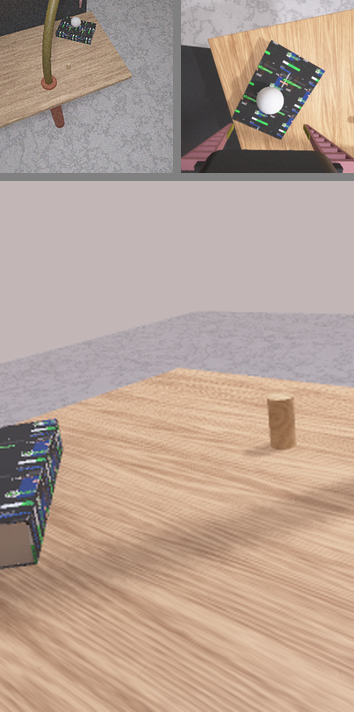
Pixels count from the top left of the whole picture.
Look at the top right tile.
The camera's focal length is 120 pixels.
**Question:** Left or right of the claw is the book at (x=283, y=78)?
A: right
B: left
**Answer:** A

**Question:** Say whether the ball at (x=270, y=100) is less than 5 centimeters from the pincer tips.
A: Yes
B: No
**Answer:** B

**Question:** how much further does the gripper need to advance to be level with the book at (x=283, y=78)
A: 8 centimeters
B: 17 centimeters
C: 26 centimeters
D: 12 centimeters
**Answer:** B

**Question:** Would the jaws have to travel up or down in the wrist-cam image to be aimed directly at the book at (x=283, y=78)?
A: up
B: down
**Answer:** A

